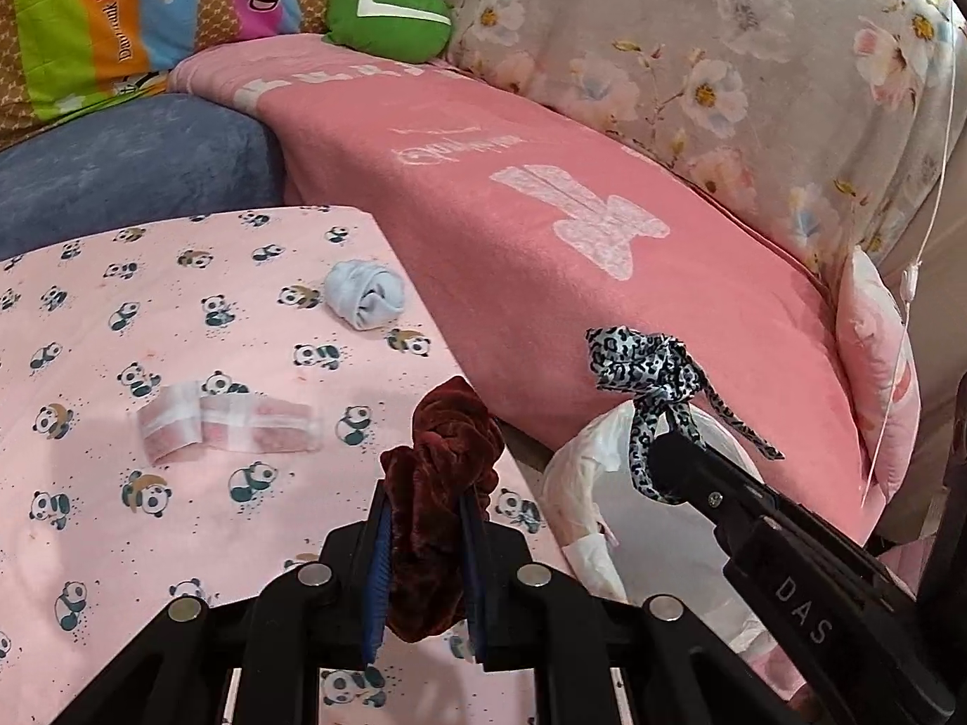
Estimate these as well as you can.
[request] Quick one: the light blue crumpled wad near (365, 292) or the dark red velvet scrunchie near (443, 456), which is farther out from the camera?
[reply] the light blue crumpled wad
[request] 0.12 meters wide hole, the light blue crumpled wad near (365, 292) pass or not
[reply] yes
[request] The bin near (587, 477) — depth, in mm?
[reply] ~285 millimeters
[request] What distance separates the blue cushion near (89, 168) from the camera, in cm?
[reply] ~43.8 centimeters
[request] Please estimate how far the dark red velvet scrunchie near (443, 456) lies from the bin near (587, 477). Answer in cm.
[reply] ~20.8 centimeters
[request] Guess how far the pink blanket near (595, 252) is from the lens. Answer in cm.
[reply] ~43.7 centimeters
